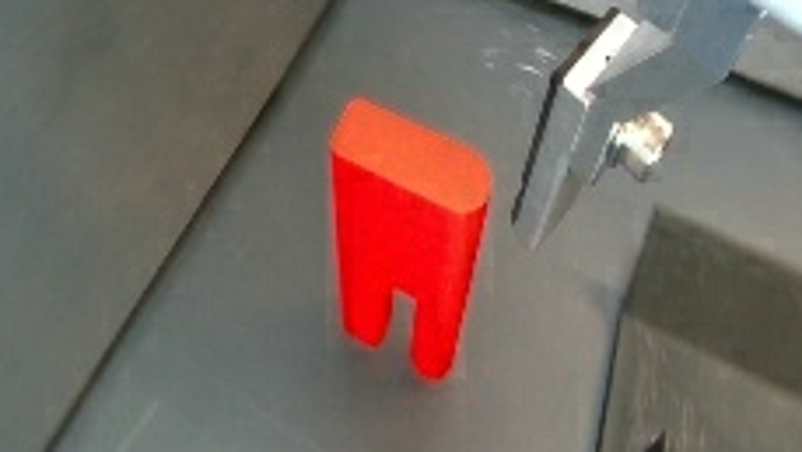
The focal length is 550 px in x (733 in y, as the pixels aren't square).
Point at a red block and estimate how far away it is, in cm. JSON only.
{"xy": [411, 201], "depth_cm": 17.5}
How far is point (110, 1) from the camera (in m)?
0.259
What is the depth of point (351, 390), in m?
0.246
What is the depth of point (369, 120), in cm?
18.4
